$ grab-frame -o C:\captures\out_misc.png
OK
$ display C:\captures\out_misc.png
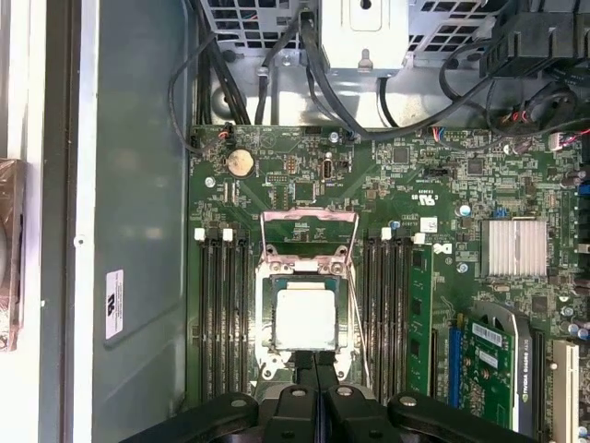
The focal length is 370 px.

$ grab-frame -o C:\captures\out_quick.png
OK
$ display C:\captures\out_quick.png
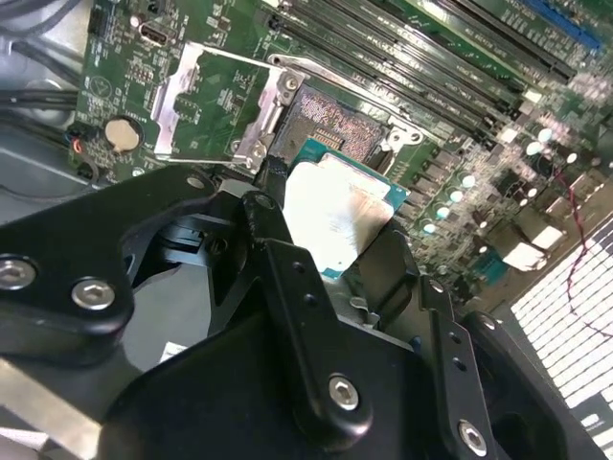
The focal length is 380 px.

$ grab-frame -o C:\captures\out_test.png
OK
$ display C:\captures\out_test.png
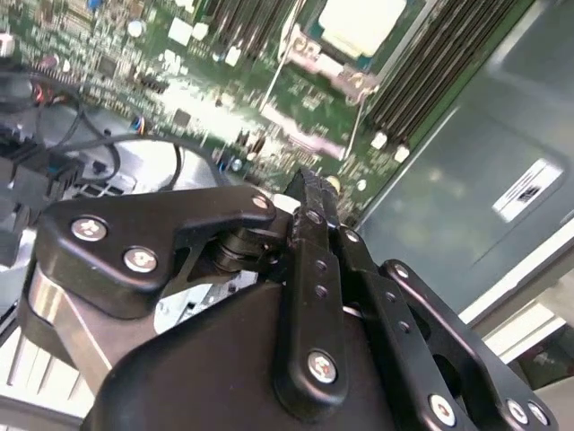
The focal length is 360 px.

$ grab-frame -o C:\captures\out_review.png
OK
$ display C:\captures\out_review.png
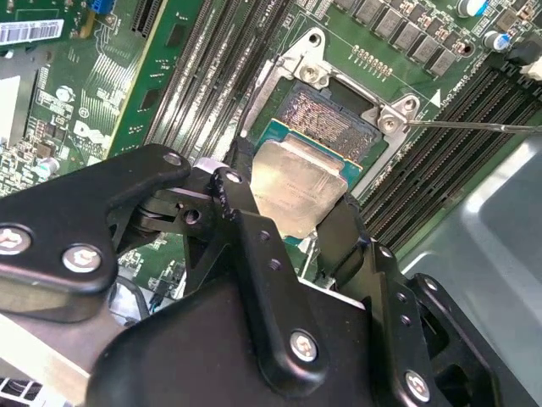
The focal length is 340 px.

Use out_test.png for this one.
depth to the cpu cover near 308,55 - 23.3 centimetres
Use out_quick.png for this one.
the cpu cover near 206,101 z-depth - 22.2 centimetres
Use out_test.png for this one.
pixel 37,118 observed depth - 24.8 centimetres
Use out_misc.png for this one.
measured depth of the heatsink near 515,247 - 27.2 centimetres
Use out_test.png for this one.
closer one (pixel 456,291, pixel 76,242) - pixel 76,242
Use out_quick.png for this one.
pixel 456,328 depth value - 9.7 centimetres
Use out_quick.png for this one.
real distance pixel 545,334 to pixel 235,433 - 23.9 centimetres
